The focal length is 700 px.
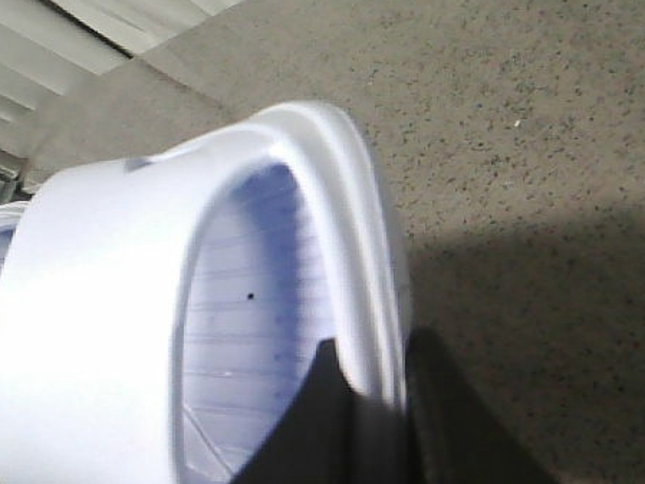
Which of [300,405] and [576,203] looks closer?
[300,405]

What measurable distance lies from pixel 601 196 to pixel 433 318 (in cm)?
10.0

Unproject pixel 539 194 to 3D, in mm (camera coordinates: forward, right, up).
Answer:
(327, 103, 22)

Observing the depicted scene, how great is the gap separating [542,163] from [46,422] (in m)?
0.26

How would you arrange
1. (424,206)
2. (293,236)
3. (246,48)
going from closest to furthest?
1. (293,236)
2. (424,206)
3. (246,48)

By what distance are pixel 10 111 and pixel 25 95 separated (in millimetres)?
112

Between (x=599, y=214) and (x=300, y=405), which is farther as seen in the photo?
(x=599, y=214)

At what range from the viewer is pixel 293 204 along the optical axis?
0.15 m

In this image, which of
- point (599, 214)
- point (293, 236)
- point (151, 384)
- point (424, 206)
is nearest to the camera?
point (151, 384)

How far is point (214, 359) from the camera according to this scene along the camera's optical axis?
15.6 centimetres

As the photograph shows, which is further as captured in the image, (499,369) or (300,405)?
(499,369)

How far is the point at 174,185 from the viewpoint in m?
0.14

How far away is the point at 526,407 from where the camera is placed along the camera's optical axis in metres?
0.29

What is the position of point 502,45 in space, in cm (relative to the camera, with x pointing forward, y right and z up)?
(39.4, 10.3, 11.4)

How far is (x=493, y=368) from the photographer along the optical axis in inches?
12.06

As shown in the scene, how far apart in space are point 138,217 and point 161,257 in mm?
13

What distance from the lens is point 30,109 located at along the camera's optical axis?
51.29 inches

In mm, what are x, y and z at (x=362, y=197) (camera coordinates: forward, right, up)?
(110, 6, 7)

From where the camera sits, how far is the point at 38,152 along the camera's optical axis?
1.13 meters

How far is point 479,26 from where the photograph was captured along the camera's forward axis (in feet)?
1.37

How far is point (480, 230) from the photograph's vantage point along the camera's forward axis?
34.7cm

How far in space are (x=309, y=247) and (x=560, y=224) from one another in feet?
0.65

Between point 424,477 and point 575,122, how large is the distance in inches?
11.38
